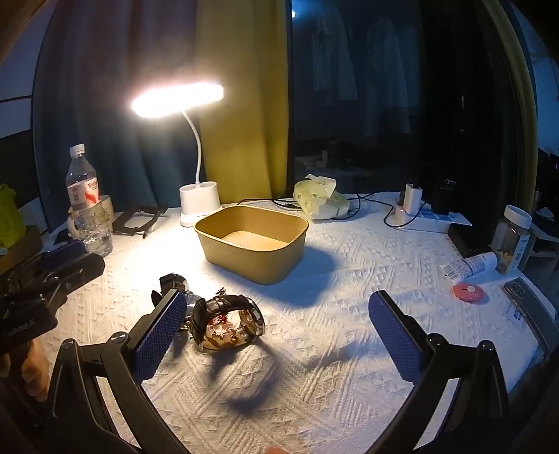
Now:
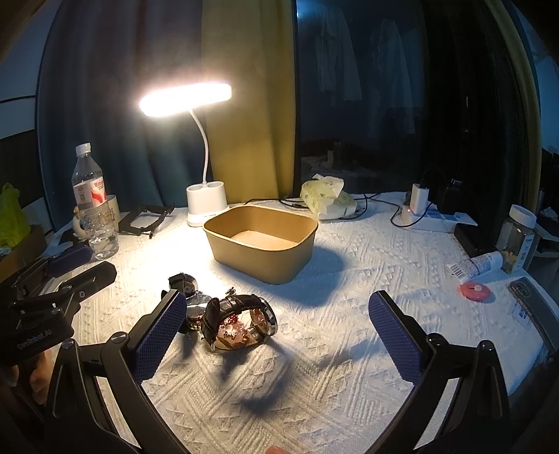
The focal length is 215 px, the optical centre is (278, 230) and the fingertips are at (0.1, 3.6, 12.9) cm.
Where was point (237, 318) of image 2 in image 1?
[226, 318]
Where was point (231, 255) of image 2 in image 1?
[222, 255]
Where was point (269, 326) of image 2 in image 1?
[257, 327]
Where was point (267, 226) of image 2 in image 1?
[259, 226]
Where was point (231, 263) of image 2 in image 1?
[222, 264]
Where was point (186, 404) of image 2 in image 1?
[175, 403]
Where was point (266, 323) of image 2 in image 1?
[254, 324]
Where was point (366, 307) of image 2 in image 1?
[357, 308]
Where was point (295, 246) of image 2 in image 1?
[285, 247]
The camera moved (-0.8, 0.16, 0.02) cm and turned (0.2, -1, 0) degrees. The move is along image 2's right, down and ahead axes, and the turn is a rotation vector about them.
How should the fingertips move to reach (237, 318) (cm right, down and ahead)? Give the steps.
Same point in image 1: (226, 318)
Lens distortion: small
Without the rotation = (226, 318) rotated by (-0.2, 1, 0) degrees = (230, 319)
Shift in x = 230 - 237 = -7 px, too small to triangulate
Depth ≈ 21.5 cm
Right of the camera ≈ -4.4 cm
Down from the camera ≈ 9.4 cm
From the fingertips = (right, down, depth) - fingertips = (-4.4, 9.4, 21.5) - (0.1, 3.6, 12.9) = (-4.5, 5.8, 8.6) cm
Between the fingers? no
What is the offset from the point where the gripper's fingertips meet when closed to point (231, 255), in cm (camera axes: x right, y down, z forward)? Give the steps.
Same point in image 1: (222, 255)
Lens distortion: small
Without the rotation = (222, 255) rotated by (-0.2, 1, 0) degrees = (226, 256)
Shift in x = 226 - 231 = -5 px, too small to triangulate
Depth ≈ 29.1 cm
Right of the camera ≈ -6.6 cm
Down from the camera ≈ 3.4 cm
From the fingertips = (right, down, depth) - fingertips = (-6.6, 3.4, 29.1) - (0.1, 3.6, 12.9) = (-6.7, -0.2, 16.2) cm
Between the fingers? no
